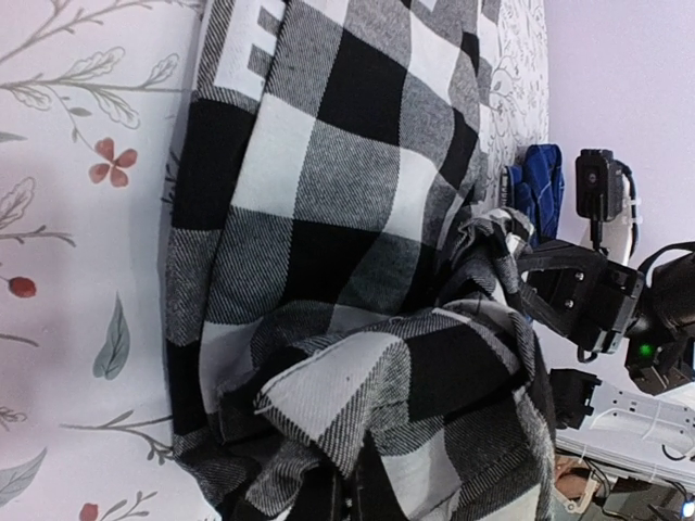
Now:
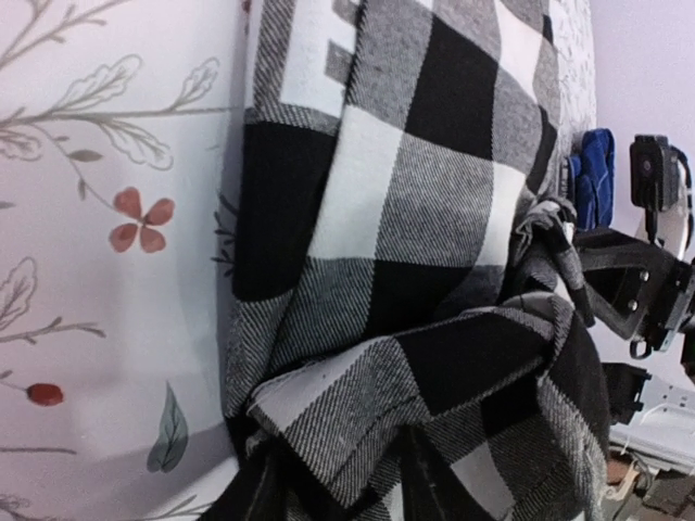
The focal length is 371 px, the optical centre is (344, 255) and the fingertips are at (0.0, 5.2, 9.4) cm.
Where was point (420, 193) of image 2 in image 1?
[333, 169]
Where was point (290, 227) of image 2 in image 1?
[217, 176]
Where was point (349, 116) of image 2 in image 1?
[265, 101]
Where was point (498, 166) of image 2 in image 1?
[405, 151]
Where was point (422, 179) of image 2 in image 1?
[335, 158]
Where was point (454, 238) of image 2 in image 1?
[363, 205]
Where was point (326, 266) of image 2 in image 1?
[247, 215]
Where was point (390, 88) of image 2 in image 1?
[303, 83]
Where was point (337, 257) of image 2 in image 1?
[257, 211]
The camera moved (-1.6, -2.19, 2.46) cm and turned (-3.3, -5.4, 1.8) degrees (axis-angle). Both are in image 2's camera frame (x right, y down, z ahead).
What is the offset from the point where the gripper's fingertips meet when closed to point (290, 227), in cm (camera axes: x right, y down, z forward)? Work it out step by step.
Match in image 1: (217, 176)
Lens distortion: small
With the camera's turn undone = (217, 176) rotated by (3.3, 5.4, -1.8) degrees = (251, 159)
Parallax in y = 159 − 227 = -68 px
Pixels from centre = 159 − 255 = -96 px
Depth = (focal length × move down − pixels from centre × move ahead) / parallax = (371 × (-2.19) − (-96) × 2.46) / (-68) = (-812.49 − (-236.16)) / (-68) = -576.33 / (-68) = 8.5 cm
Right of the camera = (x − centre x) × depth / focal length = (290 − 344) × 8.5 / 371 = -1.2 cm
Down from the camera = (y − centre y) × depth / focal length = (227 − 255) × 8.5 / 371 = -0.6 cm
Offset = (right, down, depth) − fingertips = (-1.2, -0.6, 8.5) − (0.0, 5.2, 9.4) = (-1.2, -5.8, -0.9) cm
Is that point where the fingertips would close? no
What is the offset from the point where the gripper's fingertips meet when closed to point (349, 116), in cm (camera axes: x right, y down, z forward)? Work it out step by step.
Match in image 1: (265, 101)
Lens distortion: too large to triangulate
Estimated depth ≈ 7.7 cm
Right of the camera = (x − centre x) × depth / focal length = (349 − 344) × 7.7 / 371 = 0.1 cm
Down from the camera = (y − centre y) × depth / focal length = (116 − 255) × 7.7 / 371 = -2.9 cm
Offset = (right, down, depth) − fingertips = (0.1, -2.9, 7.7) − (0.0, 5.2, 9.4) = (0.1, -8.1, -1.7) cm
Is that point where the fingertips would close? no
